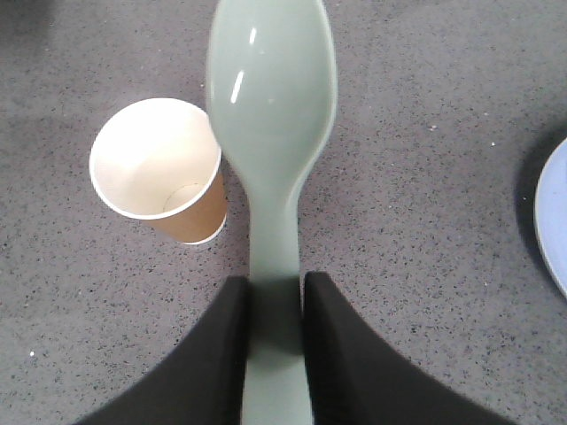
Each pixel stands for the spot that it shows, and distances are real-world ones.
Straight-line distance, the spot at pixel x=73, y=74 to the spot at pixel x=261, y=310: 45.6 centimetres.
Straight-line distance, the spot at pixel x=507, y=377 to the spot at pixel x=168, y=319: 28.3 centimetres.
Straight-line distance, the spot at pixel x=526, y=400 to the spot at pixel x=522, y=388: 0.9 centimetres.
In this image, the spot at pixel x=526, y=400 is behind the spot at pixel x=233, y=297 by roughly 24.6 centimetres.
